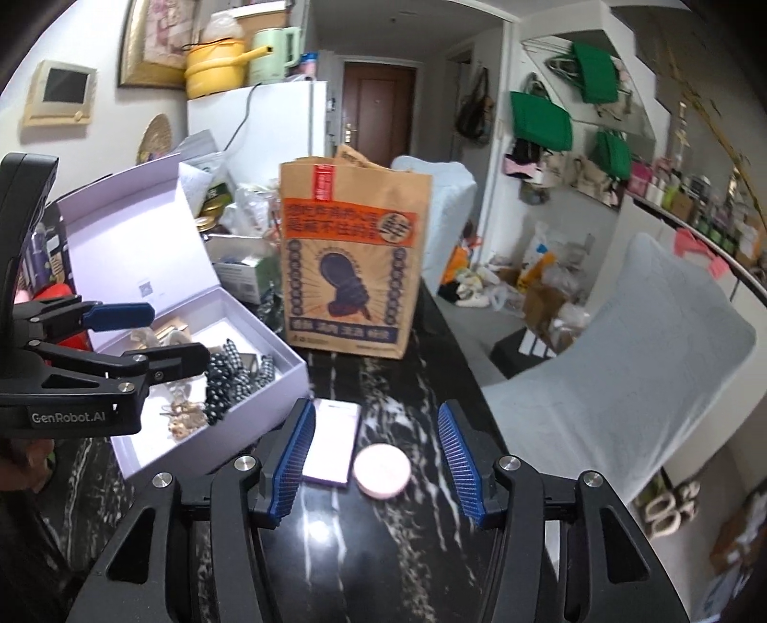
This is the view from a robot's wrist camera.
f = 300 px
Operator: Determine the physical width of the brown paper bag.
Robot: 15.5 cm.
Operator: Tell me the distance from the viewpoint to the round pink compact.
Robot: 24.2 cm.
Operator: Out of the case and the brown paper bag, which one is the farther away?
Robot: The brown paper bag.
